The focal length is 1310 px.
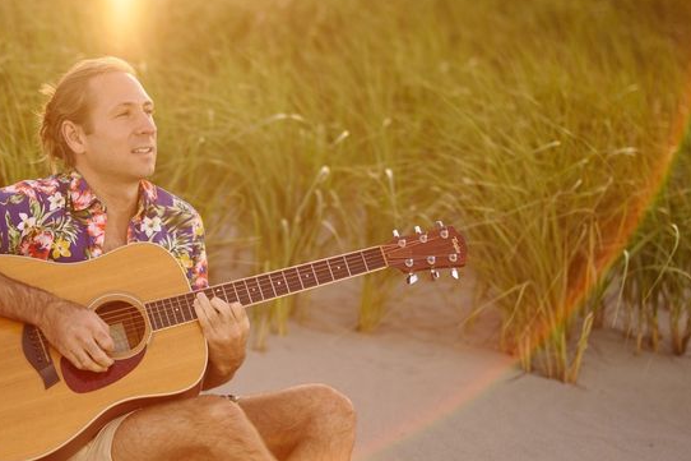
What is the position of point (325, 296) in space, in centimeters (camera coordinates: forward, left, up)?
(670, 10, -34)

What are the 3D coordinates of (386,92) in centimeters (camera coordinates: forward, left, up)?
(776, -24, 81)

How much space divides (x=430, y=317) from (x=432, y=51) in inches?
105

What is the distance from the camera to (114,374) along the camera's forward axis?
3.49 meters

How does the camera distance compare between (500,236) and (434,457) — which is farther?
(500,236)

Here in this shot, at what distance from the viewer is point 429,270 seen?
389cm

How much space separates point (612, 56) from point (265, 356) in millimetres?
5291

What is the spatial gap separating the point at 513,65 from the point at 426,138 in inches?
68.5

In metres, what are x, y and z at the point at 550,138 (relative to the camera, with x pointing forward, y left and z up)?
(6.22, -0.95, 0.43)

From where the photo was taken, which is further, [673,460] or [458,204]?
[458,204]

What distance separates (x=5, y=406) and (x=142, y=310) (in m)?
0.45

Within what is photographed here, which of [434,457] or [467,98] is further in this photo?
[467,98]

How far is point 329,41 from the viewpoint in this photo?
32.2 ft

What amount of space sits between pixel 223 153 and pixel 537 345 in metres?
1.82

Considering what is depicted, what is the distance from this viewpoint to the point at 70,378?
11.5 ft

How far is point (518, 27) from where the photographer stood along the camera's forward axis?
33.9ft

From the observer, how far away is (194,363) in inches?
139

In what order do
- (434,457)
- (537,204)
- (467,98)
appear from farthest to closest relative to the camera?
1. (467,98)
2. (537,204)
3. (434,457)

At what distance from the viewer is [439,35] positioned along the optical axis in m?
9.78

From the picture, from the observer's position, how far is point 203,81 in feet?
25.2

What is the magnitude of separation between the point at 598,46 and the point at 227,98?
412cm

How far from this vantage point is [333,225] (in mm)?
6391

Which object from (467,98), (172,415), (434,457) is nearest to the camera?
(172,415)
